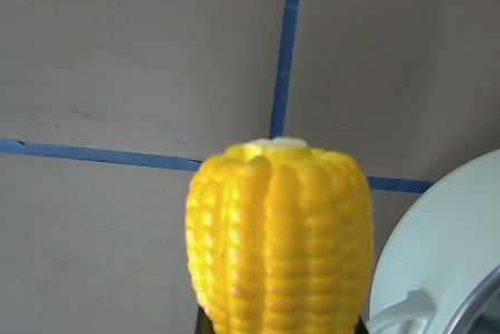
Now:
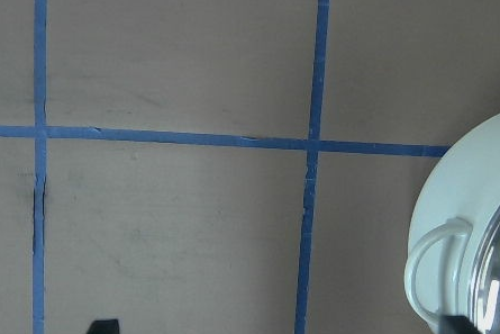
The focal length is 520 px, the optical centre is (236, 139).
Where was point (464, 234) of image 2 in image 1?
[425, 319]
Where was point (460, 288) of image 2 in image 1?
out of view
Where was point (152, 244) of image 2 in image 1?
[84, 272]
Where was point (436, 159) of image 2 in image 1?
[415, 196]
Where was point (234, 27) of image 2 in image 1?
[181, 30]
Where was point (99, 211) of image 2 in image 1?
[24, 234]
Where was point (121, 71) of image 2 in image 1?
[47, 76]
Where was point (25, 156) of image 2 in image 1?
out of view
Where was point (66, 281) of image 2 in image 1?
out of view
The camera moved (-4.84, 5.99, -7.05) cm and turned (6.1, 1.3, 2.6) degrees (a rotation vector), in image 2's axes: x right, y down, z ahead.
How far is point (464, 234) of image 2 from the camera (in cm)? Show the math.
In image 1: (425, 319)
Lens distortion: small
With the camera's turn undone = (425, 319) rotated by (-6.1, -1.3, -2.6) degrees = (429, 373)
Disparity in y = 373 − 234 = 139 px
Pixels from centre = 373 − 139 = 234 px
Depth = (focal length × move down − pixels from centre × move ahead) / disparity = (520 × 5.99 − 234 × (-7.05)) / 139 = (3114.8 − (-1649.7)) / 139 = 4764.5 / 139 = 34.3 cm
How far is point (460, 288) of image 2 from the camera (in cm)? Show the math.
In image 1: out of view, so can't triangulate
Depth by eye ≈ 34.2 cm
